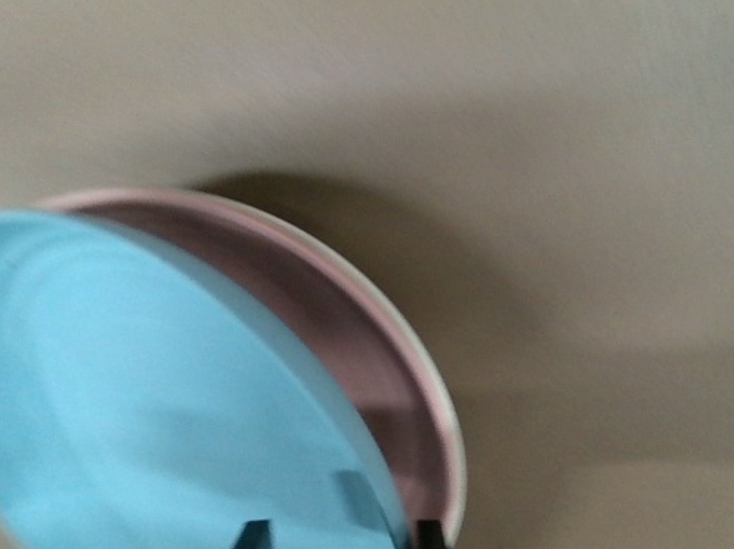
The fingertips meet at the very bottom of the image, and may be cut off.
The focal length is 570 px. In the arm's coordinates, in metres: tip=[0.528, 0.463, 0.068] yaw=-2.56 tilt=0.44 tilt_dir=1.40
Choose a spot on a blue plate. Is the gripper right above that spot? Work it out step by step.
Blue plate: pixel (132, 411)
Where the gripper would land: (358, 514)
Offset right in the picture ≈ -0.082 m
Offset up in the picture ≈ 0.021 m
Picture right, in the arm's axes = (cos(yaw), sin(yaw)) = (cos(-2.56), sin(-2.56)) = (-0.836, -0.549)
Picture up, in the arm's axes = (-sin(yaw), cos(yaw)) = (0.549, -0.836)
Move = offset right × picture right + offset up × picture up = -0.082 × (-0.836, -0.549) + 0.021 × (0.549, -0.836) = (0.080, 0.027) m
Target = tip + move = (0.528, 0.463) + (0.080, 0.027) = (0.608, 0.490) m
Length of the move = √(0.080² + 0.027²) = 0.084 m
Lined up (within 0.02 m)? 0.084 ≥ 0.02, so no
